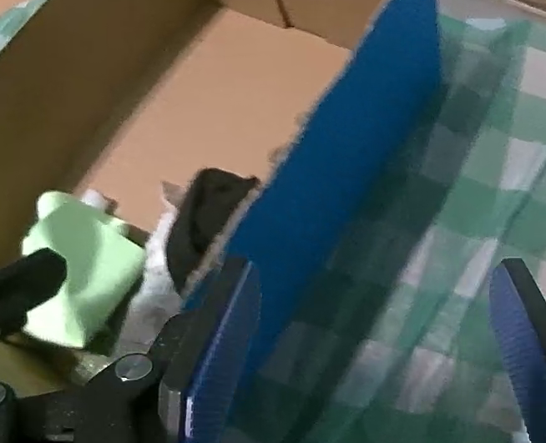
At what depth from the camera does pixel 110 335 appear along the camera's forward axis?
0.288m

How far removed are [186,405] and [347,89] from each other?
0.160m

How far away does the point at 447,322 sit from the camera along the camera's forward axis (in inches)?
9.82

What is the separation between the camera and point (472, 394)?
23.9 cm

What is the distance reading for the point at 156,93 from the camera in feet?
1.249

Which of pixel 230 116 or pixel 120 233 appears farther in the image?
pixel 230 116

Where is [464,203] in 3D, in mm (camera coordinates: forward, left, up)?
(267, -103, 9)

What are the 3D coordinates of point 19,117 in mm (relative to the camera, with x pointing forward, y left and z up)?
(326, 180, 64)

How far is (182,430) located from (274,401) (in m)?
0.199

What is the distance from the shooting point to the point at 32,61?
0.314 metres

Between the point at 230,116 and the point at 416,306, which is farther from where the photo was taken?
the point at 230,116

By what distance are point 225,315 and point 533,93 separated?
26.5 centimetres

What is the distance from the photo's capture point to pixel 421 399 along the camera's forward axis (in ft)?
0.790

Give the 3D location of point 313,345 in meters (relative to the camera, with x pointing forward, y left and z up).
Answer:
(0.268, -0.020, -0.066)

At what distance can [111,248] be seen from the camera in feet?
0.970

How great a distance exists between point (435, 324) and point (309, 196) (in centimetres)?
9.6

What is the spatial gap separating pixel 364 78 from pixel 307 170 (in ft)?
0.160

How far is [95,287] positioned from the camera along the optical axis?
0.907 ft

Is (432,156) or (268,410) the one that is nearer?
(268,410)

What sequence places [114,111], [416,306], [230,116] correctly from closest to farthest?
[416,306]
[230,116]
[114,111]

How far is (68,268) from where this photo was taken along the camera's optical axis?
273 millimetres

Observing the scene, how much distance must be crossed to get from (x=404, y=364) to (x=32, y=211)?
11.30 inches

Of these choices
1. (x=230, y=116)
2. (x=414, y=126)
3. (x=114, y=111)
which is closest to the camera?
(x=414, y=126)
